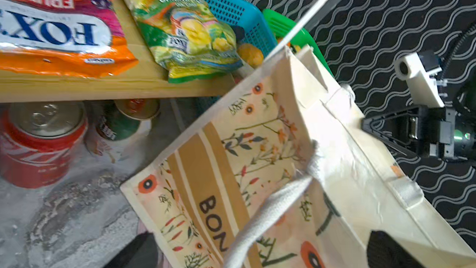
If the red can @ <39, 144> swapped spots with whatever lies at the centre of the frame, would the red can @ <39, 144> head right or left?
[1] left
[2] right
2
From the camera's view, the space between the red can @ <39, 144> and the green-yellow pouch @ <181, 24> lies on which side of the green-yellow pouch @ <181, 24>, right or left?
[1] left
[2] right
1
